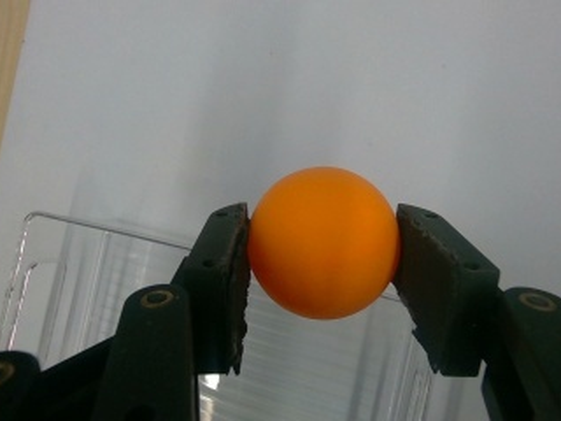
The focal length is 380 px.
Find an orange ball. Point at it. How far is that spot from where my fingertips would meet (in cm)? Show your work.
Where the fingertips would meet: pixel (321, 235), depth ≈ 11.4 cm
Orange ball: pixel (323, 241), depth ≈ 7.9 cm
Ahead = object depth − fingertip depth = 7.9 − 11.4 = -3.5 cm
Right of the fingertips ≈ -0.3 cm
Down from the fingertips ≈ -0.1 cm
Total distance = √(ahead² + right² + down²) = √((-3.5)² + (-0.3)² + (-0.1)²) = 3.5 cm
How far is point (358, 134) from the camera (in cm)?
27.6
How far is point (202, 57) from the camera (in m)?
0.31
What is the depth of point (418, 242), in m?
0.08
